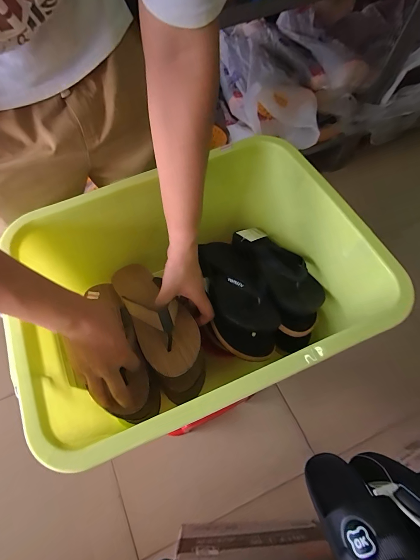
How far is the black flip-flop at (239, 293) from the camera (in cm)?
54.4
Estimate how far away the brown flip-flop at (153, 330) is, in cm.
52.1
